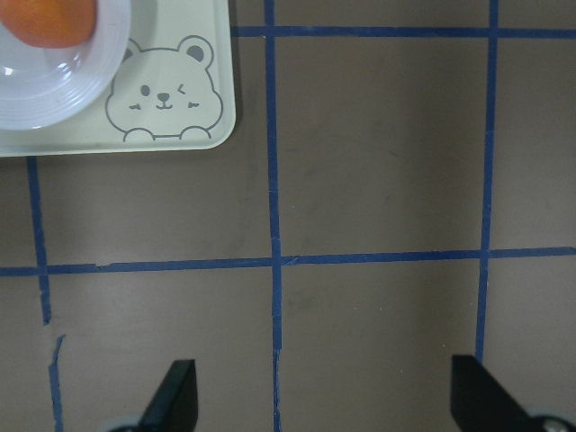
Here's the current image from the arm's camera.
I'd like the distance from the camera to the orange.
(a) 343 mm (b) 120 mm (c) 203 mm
(a) 343 mm
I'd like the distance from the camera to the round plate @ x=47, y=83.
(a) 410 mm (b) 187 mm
(a) 410 mm
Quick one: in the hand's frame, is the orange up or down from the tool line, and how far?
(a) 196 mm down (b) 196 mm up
(b) 196 mm up
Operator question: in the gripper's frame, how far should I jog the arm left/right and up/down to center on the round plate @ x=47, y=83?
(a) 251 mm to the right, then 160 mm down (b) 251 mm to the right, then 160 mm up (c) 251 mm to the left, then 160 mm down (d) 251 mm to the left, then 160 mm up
(d) 251 mm to the left, then 160 mm up
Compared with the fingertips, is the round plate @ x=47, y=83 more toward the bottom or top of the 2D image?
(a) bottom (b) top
(b) top
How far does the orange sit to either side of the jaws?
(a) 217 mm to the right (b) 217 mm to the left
(b) 217 mm to the left
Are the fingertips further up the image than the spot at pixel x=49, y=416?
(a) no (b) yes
(b) yes
